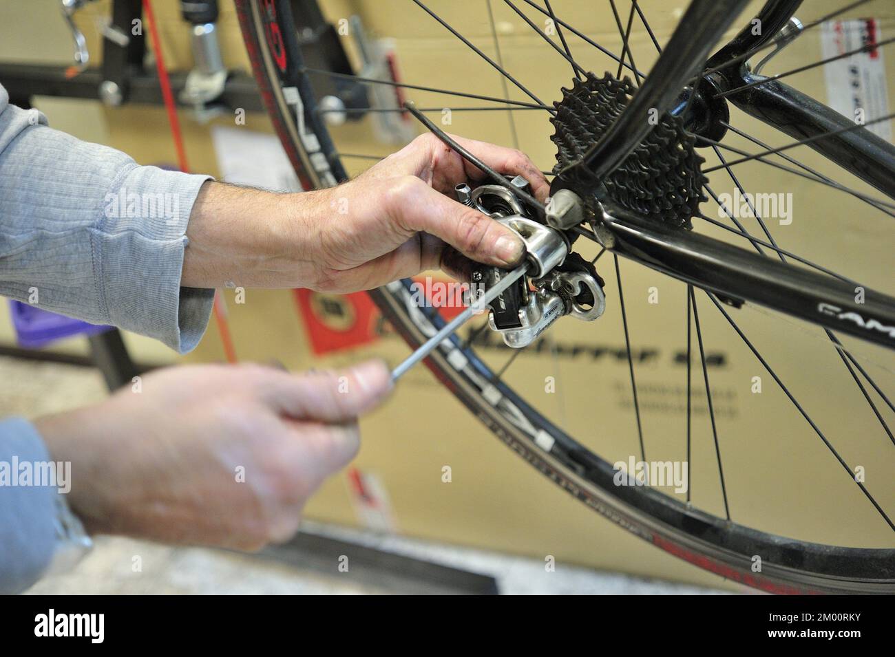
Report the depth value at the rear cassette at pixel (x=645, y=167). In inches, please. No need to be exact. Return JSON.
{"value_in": 29}
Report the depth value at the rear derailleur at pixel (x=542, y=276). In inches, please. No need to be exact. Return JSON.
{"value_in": 30}
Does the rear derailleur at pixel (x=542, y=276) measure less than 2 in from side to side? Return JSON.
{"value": false}
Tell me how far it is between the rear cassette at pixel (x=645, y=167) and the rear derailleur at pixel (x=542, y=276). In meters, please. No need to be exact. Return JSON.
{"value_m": 0.09}
